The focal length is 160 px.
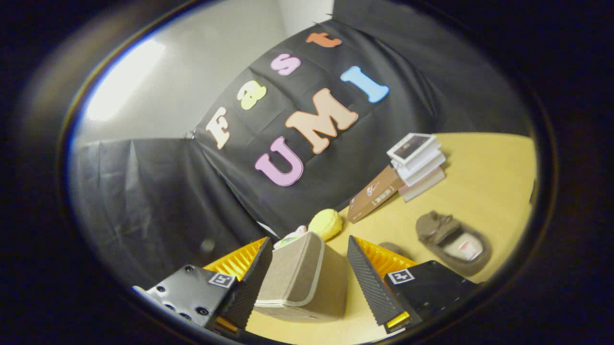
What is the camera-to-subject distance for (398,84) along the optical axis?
2.177 ft

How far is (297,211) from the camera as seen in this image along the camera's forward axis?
111.4cm

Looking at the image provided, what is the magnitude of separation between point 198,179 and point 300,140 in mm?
840

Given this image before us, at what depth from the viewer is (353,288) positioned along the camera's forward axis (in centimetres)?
28.3

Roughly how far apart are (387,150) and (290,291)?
0.90 metres

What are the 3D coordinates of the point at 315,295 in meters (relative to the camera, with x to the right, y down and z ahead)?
(0.009, 0.242, 0.208)

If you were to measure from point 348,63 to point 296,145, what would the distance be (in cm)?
73.7

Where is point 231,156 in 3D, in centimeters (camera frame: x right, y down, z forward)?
(-63.1, -19.8, 112.5)

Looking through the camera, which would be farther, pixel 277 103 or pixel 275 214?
pixel 275 214

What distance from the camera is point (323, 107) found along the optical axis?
2.852 ft

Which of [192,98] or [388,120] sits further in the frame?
[192,98]

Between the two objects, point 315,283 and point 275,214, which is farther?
point 275,214

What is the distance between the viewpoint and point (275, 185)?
43.49 inches

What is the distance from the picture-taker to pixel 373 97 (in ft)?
2.51

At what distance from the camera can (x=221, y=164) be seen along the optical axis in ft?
3.81

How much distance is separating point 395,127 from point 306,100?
574 millimetres

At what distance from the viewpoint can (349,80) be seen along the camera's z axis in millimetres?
768

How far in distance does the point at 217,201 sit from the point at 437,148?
4.394ft

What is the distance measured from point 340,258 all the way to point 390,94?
3.225 feet

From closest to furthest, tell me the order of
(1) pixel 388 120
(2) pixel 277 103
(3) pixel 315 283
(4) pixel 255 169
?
(3) pixel 315 283, (1) pixel 388 120, (2) pixel 277 103, (4) pixel 255 169

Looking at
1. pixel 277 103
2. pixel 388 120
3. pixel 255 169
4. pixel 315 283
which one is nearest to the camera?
pixel 315 283

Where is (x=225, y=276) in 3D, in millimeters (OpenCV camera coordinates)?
(-49, 64, 63)

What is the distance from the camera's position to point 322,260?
318 mm
